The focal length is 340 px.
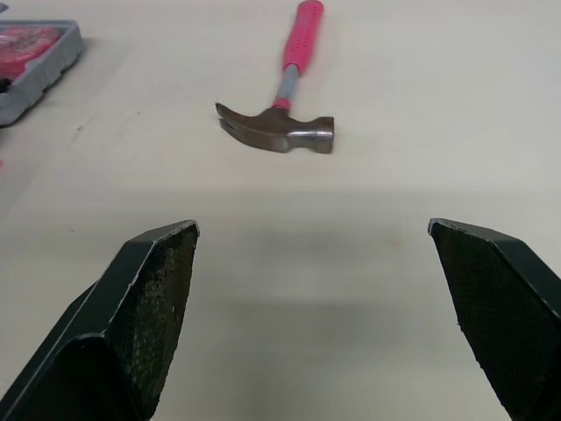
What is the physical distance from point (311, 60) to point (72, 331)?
0.764 ft

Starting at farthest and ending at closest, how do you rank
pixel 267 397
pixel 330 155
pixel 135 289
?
pixel 330 155 > pixel 267 397 > pixel 135 289

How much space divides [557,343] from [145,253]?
0.076 meters

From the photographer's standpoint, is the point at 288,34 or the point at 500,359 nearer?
the point at 500,359

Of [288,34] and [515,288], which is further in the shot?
[288,34]

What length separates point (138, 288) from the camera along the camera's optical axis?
0.064m

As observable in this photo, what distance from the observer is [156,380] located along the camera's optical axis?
6.9 cm

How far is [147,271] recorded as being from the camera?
0.067m

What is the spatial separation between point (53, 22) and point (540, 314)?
0.360 meters

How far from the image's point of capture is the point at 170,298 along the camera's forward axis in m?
0.078

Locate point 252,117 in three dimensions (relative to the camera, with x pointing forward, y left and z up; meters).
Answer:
(0.199, 0.016, 0.053)

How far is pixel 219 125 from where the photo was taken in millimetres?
207

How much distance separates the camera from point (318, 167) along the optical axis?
182 mm

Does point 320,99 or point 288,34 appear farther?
point 288,34

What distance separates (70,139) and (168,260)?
0.175 metres

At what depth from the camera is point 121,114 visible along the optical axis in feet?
0.724

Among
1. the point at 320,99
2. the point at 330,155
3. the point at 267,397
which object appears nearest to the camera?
the point at 267,397

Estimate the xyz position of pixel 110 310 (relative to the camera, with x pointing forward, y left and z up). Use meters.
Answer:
(0.058, 0.029, -0.017)

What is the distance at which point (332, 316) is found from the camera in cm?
11.9

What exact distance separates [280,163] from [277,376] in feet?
0.371

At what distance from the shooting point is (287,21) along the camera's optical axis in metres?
0.279

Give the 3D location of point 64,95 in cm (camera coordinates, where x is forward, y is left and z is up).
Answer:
(23.7, 15.1, 7.9)

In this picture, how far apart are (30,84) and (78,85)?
2.9 centimetres
